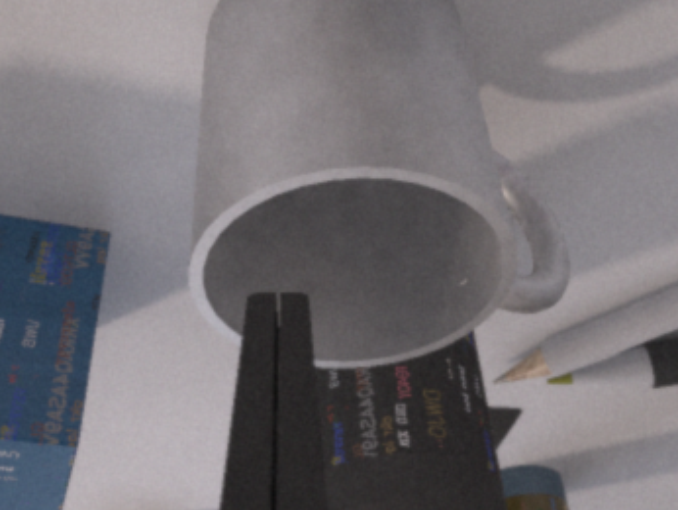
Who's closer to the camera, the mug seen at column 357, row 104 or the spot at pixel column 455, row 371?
mug seen at column 357, row 104

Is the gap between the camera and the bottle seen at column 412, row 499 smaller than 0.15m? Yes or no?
No.

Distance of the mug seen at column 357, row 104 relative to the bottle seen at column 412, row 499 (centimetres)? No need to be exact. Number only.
12

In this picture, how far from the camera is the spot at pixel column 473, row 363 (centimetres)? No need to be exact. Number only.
30

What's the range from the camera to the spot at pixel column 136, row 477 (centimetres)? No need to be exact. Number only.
45

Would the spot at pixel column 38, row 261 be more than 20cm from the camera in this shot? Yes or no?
Yes.

